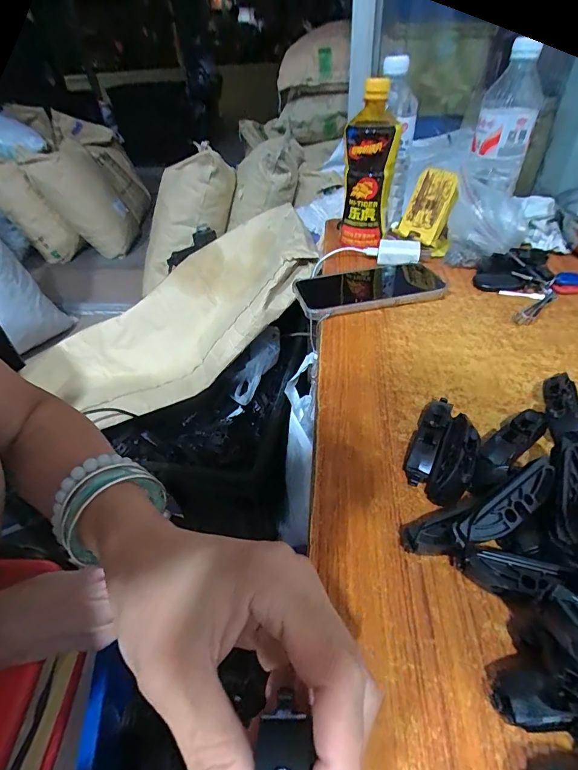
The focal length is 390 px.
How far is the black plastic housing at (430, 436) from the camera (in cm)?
28.1
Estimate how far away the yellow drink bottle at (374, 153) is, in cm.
51.6
